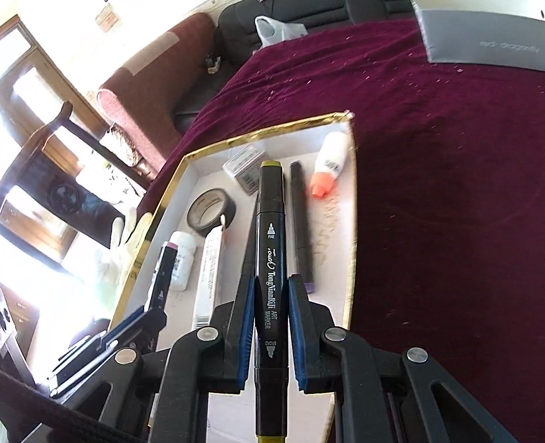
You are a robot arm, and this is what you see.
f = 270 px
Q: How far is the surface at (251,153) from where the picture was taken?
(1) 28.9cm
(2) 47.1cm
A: 1
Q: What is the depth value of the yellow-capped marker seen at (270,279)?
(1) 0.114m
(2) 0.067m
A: 1
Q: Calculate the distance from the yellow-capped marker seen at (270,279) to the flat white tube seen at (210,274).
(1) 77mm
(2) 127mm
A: 2
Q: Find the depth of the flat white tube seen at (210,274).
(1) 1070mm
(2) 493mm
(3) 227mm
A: 3
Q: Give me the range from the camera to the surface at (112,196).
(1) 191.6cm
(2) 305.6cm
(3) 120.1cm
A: 1
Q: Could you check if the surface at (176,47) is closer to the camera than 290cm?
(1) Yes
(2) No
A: 1
